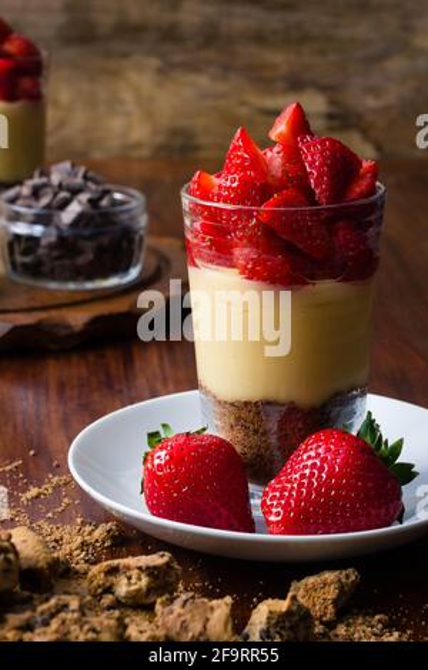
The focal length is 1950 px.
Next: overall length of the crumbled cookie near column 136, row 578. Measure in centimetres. ~2.9 centimeters
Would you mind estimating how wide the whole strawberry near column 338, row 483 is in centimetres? ~3.5 centimeters
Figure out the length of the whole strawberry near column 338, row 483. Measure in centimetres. ~5.1 centimeters
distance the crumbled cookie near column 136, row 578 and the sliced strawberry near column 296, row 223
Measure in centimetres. ~13.3 centimeters
